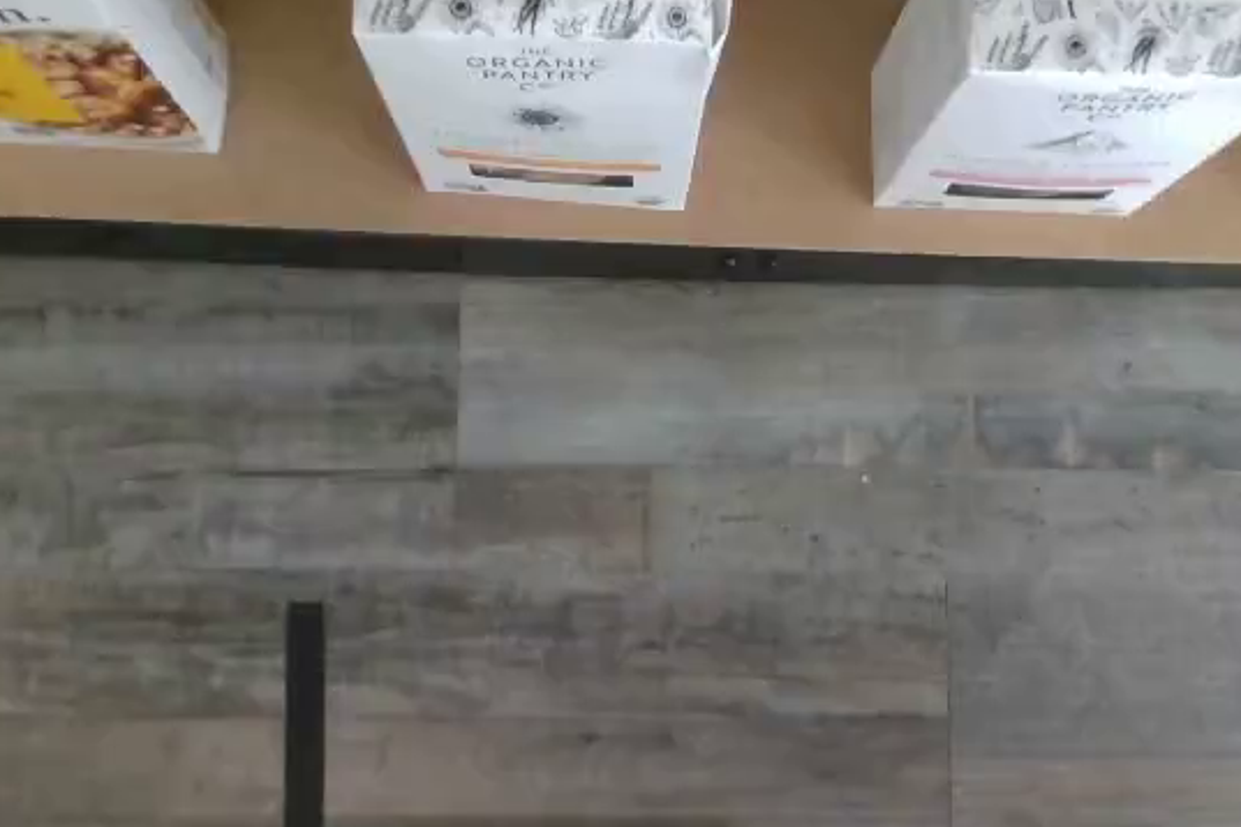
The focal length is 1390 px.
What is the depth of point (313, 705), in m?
0.682
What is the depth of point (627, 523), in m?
0.697
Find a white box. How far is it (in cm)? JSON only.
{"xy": [541, 40], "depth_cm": 46.5}
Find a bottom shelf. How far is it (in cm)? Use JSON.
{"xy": [791, 190], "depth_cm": 64.6}
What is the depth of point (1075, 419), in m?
0.712
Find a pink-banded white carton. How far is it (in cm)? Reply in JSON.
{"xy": [1103, 51], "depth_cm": 47.1}
